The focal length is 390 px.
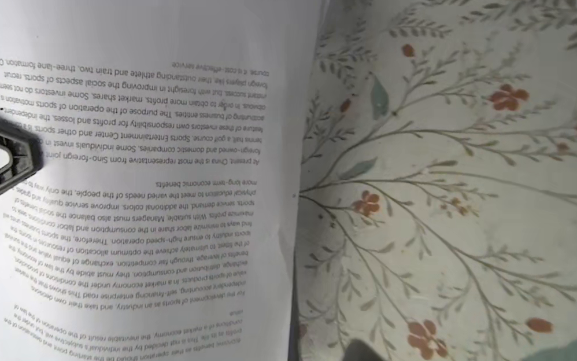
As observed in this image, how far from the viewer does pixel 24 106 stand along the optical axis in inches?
5.90

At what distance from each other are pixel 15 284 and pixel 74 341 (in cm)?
4.3

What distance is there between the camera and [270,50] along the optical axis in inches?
7.55

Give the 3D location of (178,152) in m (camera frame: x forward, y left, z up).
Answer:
(0.177, 0.051, 0.012)

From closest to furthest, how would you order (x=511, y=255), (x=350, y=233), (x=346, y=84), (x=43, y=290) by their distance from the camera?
(x=43, y=290) → (x=511, y=255) → (x=350, y=233) → (x=346, y=84)

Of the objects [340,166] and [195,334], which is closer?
[195,334]

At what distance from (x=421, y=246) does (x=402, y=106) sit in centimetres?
8.1

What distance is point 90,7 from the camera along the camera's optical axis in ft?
0.475

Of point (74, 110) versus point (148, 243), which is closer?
point (74, 110)

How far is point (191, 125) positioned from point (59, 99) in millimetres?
61

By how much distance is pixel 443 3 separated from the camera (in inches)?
10.71

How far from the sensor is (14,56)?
14.4cm

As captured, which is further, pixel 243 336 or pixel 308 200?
pixel 308 200

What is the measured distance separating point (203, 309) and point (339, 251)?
11.1 centimetres

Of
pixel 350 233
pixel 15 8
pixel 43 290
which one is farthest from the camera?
pixel 350 233

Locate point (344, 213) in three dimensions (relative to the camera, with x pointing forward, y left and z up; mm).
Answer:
(288, -33, -20)

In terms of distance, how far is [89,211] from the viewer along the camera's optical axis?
0.542 feet

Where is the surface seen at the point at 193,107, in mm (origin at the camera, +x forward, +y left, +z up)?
(176, 44, 31)

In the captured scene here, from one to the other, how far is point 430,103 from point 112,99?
191 millimetres

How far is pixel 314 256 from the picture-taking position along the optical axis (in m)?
0.295

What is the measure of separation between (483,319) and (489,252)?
30 mm

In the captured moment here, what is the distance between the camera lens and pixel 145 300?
0.187 m

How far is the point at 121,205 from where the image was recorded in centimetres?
17.0
